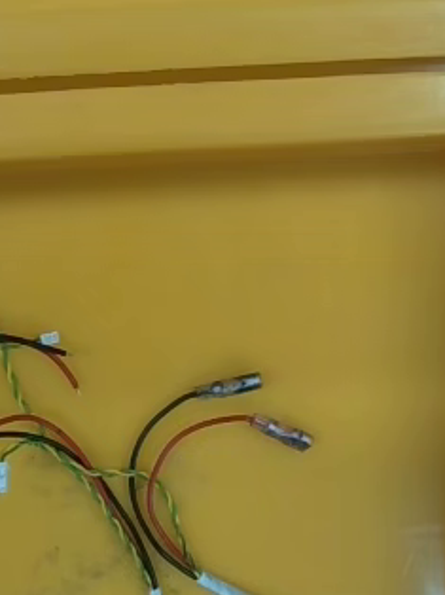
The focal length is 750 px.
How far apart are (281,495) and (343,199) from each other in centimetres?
10.4

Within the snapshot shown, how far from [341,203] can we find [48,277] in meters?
0.099

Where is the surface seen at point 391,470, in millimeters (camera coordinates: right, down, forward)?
(58, 60, 271)

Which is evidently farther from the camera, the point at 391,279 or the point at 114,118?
the point at 391,279

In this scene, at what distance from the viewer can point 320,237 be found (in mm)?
251

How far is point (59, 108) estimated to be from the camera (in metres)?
0.171

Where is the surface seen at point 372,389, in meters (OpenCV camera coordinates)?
(0.050, 0.031, 0.264)

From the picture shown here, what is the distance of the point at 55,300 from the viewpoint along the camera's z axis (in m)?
0.242

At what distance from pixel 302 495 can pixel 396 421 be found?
0.042 m

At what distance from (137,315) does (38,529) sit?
0.273ft

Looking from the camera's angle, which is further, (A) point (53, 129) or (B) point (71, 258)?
(B) point (71, 258)

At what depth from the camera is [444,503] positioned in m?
0.276

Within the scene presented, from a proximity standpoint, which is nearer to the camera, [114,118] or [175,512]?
[114,118]

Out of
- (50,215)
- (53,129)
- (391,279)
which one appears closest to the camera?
(53,129)

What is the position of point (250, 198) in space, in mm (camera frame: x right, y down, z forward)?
(9, -32, 245)

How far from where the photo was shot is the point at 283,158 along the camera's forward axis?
24.4 centimetres

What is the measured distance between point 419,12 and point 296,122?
0.038 m

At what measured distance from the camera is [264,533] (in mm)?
269

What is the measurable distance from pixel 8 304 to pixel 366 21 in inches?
5.44

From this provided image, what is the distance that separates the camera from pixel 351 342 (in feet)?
0.851

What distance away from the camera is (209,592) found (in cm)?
27.0

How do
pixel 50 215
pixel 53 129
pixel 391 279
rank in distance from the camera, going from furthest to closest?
pixel 391 279
pixel 50 215
pixel 53 129

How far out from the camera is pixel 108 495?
0.256 meters
